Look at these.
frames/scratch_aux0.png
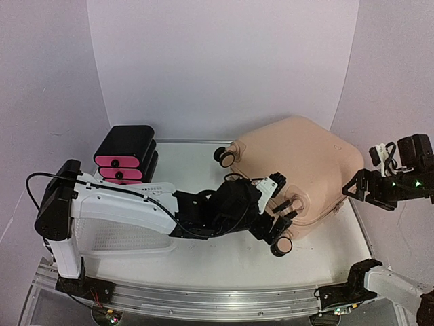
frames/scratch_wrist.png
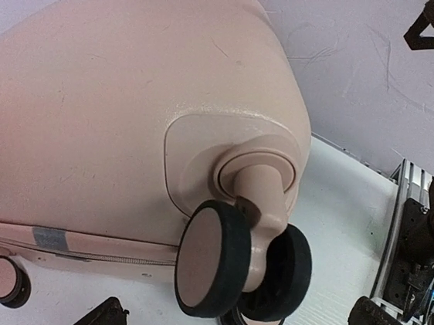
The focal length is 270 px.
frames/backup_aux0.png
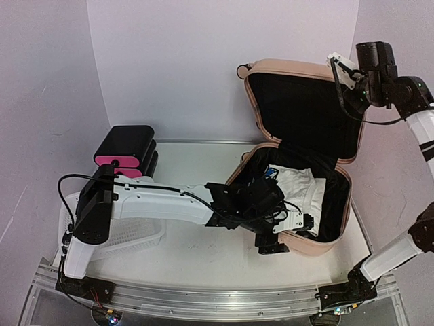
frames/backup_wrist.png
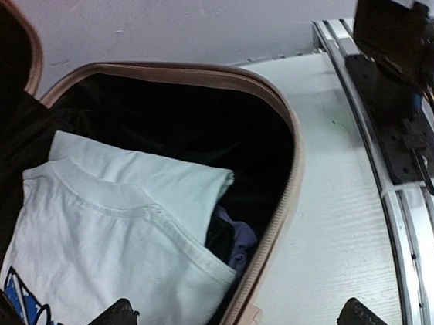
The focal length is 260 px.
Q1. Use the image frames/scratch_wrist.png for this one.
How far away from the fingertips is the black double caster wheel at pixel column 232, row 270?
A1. Roughly 2.0 cm.

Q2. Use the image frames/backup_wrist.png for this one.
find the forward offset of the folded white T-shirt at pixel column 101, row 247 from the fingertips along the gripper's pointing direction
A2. Something like 9.8 cm.

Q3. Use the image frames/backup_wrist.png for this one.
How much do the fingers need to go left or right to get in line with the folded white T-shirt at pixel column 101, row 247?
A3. Roughly 12.0 cm to the left for the folded white T-shirt at pixel column 101, row 247.

